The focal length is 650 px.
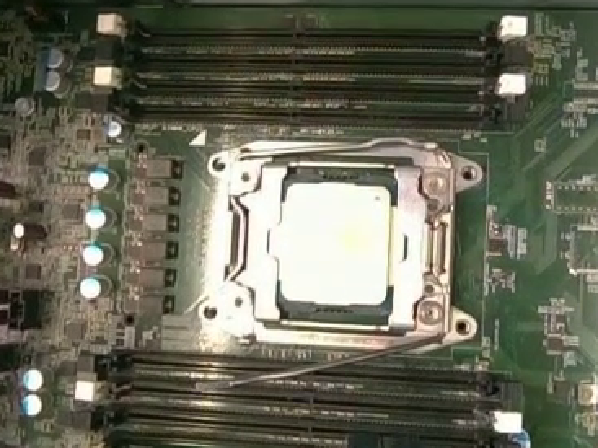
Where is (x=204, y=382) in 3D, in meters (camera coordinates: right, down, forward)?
(-0.035, 0.059, 0.245)

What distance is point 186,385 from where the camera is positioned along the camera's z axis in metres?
0.245

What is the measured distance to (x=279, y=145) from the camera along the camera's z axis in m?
0.246

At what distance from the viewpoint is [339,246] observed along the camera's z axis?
0.233 m

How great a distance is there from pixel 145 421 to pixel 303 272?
0.082 meters

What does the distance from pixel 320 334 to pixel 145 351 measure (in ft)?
0.219

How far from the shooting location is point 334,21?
246mm

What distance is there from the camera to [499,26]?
222 mm

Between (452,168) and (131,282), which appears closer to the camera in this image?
(452,168)

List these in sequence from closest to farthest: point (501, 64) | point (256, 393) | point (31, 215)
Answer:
1. point (501, 64)
2. point (256, 393)
3. point (31, 215)

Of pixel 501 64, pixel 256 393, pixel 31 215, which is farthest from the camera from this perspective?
pixel 31 215

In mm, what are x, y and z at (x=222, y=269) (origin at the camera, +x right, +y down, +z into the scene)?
(-28, 17, 247)

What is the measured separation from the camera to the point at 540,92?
0.761ft

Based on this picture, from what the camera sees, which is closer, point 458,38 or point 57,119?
point 458,38

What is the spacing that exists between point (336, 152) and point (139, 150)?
7.7 cm

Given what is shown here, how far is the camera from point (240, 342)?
0.794 feet

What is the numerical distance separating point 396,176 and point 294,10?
0.077m

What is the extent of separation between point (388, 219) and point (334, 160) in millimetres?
31

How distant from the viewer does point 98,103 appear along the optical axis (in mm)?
241

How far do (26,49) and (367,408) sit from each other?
0.195 metres

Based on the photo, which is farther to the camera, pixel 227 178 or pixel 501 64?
pixel 227 178

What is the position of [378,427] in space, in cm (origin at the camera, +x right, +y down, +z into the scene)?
(2.9, 7.3, 23.2)

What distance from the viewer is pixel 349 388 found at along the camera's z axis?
0.235m
